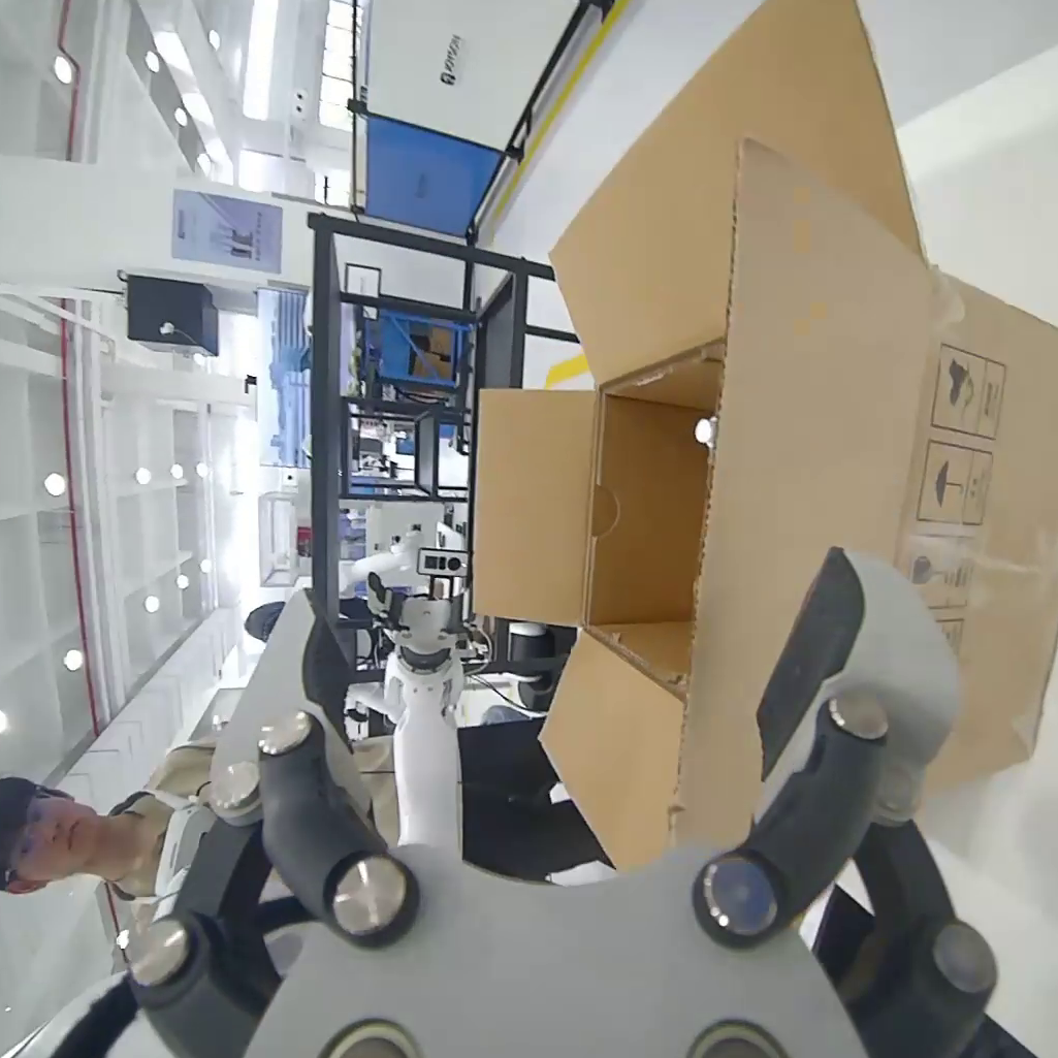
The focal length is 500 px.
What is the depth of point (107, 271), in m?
2.813
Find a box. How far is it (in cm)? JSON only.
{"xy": [882, 459], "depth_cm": 17.7}
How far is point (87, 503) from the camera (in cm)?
405.0
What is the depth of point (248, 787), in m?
0.074
